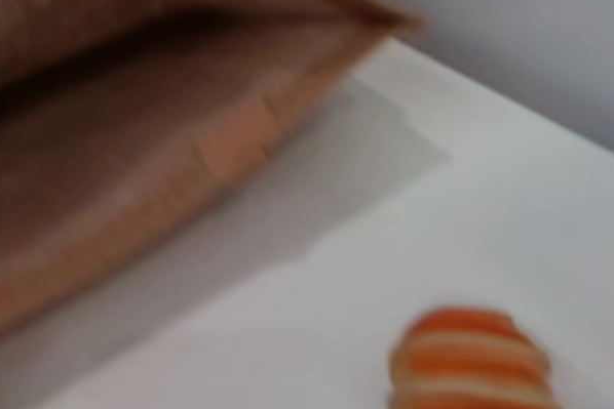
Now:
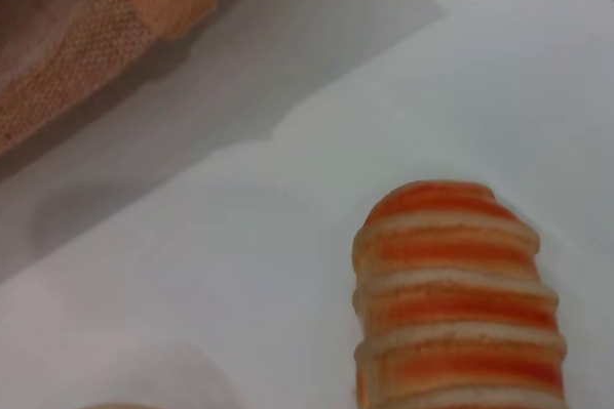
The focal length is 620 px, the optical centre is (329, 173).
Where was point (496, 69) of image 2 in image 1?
[494, 201]
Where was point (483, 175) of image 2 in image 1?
[484, 290]
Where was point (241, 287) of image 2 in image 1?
[281, 386]
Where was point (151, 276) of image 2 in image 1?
[207, 377]
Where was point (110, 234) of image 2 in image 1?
[176, 342]
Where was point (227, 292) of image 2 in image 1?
[269, 391]
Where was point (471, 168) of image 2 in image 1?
[475, 284]
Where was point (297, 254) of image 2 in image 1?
[327, 358]
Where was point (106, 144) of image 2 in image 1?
[175, 268]
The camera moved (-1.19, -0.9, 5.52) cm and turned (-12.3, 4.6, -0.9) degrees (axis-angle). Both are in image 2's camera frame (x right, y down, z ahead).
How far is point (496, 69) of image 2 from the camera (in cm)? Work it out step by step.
Match in image 1: (494, 201)
Lens distortion: small
With the camera's turn undone = (494, 201) rotated by (12.3, -4.6, 0.9) degrees = (444, 70)
Shift in x = 444 − 496 = -52 px
Pixels from centre = 444 − 329 = 115 px
Depth = (focal length × move right − pixels from centre × move ahead) / shift = (620 × (-1.19) − 115 × 5.52) / (-52) = (-737.8 − 634.8) / (-52) = -1372.6 / (-52) = 26.4 cm
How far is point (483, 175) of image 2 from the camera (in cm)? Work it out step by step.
Match in image 1: (484, 290)
Lens distortion: small
With the camera's turn undone = (484, 290) rotated by (12.3, -4.6, 0.9) degrees = (429, 157)
Shift in x = 429 − 483 = -54 px
Pixels from centre = 429 − 329 = 100 px
Depth = (focal length × move right − pixels from centre × move ahead) / shift = (620 × (-1.19) − 100 × 5.52) / (-54) = (-737.8 − 552) / (-54) = -1289.8 / (-54) = 23.9 cm
